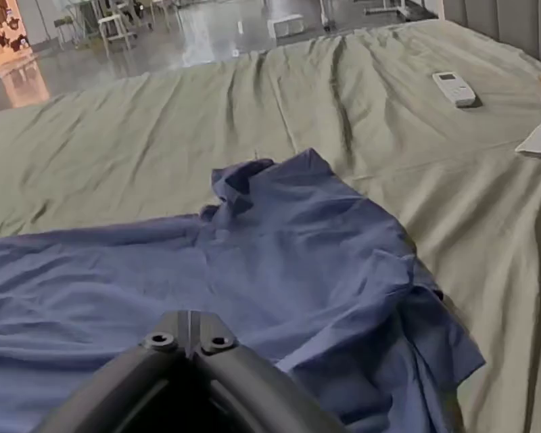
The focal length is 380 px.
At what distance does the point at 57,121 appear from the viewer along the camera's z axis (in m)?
0.888

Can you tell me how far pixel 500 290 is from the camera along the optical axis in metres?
0.317

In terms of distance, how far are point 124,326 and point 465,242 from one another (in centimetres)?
34.8

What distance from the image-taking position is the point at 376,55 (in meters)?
0.864

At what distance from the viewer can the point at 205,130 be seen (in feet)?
2.237

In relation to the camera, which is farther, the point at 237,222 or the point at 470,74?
the point at 470,74

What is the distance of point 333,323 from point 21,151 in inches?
32.11

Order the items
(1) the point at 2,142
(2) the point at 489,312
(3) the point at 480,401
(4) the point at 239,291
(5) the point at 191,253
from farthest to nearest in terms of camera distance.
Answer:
(1) the point at 2,142, (5) the point at 191,253, (4) the point at 239,291, (2) the point at 489,312, (3) the point at 480,401

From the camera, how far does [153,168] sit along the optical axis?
592 mm

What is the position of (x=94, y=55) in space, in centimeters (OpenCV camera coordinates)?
(-236.8, -218.0, 450.3)

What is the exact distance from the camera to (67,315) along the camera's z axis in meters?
0.355

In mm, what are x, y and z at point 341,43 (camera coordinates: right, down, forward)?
(215, -474, 1002)

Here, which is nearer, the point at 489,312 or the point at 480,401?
the point at 480,401

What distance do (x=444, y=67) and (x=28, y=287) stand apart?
844mm

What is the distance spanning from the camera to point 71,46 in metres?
5.601

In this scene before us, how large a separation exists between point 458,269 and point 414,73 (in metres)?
0.532

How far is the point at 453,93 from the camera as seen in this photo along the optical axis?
61.5cm

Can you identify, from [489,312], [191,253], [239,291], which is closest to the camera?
[489,312]

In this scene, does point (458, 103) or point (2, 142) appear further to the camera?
point (2, 142)

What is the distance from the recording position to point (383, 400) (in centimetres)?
25.1

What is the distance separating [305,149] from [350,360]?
1.186 feet

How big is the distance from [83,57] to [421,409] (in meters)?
5.490

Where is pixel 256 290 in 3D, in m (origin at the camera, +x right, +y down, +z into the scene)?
(-0.012, 0.072, 0.370)
